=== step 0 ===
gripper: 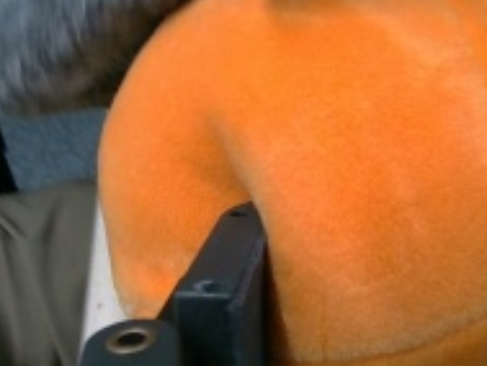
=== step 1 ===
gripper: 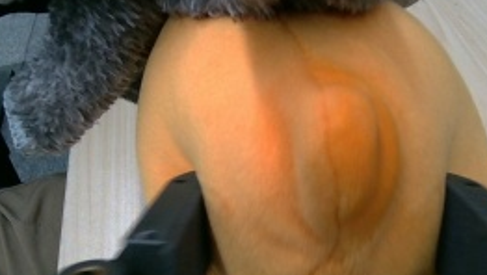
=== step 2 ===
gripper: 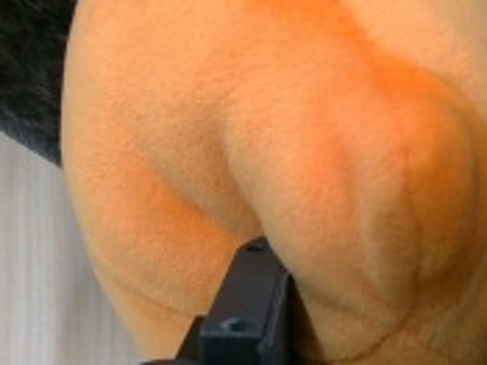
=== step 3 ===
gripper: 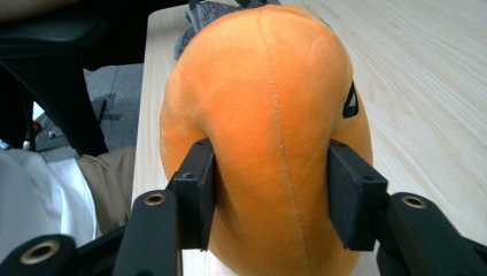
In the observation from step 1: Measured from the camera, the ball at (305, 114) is 7.4 cm away.
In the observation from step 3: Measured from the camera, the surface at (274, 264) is 8.6 cm away.
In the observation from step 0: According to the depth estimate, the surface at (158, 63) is 10.3 cm from the camera.
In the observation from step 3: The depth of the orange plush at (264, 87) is 7.7 cm.
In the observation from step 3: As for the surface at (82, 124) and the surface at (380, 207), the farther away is the surface at (82, 124).
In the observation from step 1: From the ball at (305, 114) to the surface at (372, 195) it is 2.0 cm.
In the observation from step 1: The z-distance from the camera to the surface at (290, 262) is 7.5 cm.
